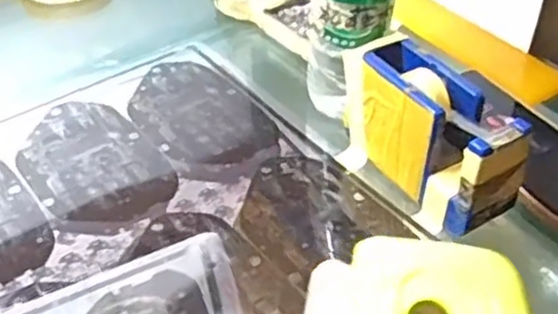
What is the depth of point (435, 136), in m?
0.440
